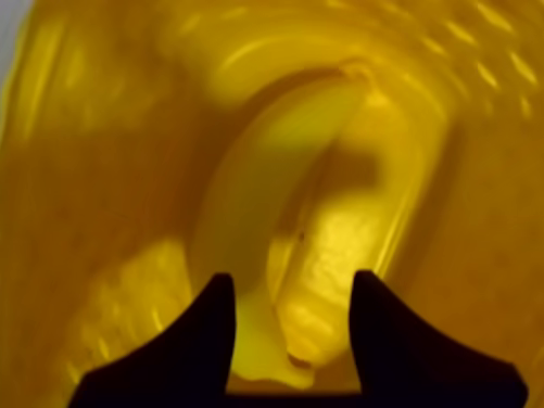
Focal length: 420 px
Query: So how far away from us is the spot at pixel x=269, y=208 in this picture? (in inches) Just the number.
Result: 7.6
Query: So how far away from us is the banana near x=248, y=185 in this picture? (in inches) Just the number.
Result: 7.5
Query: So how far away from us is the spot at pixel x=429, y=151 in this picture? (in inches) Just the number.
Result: 7.8
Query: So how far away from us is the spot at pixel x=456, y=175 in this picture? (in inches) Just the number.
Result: 7.5
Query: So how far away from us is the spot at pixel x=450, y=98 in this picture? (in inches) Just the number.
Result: 7.1
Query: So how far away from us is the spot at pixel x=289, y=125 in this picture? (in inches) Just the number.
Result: 7.4
